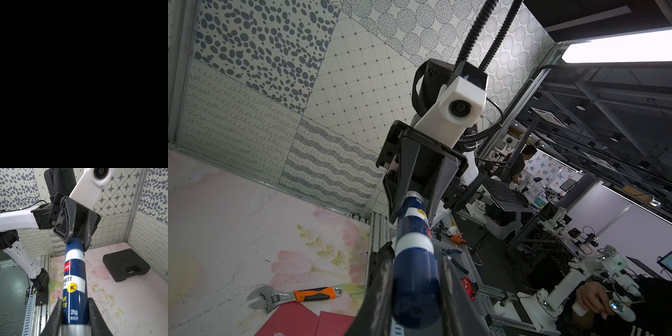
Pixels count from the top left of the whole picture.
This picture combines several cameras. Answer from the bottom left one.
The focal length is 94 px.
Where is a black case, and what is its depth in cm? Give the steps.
Pixel: (127, 264)
Edge pixels: (107, 269), (142, 258)
Span in the image = √((142 - 107)² + (269 - 258)²) = 37 px
Real span ≈ 24.0 cm
Distance = focal length · real span / span in the image = 94 · 24.0 / 37 = 61.0 cm
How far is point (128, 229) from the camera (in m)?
0.842
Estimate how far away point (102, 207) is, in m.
0.695
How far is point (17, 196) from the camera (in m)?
0.563
